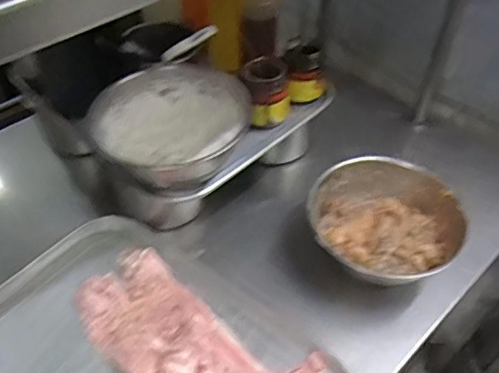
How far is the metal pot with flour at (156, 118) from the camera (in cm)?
65.6
